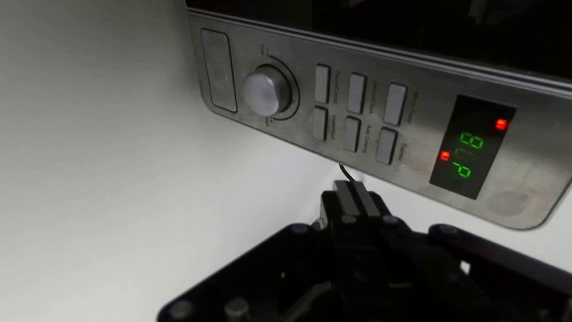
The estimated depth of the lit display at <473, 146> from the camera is 0.175 m.
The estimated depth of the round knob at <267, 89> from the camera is 0.225 m.
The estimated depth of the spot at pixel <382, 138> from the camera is 0.204 m.
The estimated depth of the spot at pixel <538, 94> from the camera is 0.147 m.
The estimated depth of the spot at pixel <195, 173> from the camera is 0.339 m.
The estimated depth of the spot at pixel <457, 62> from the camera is 0.162 m.
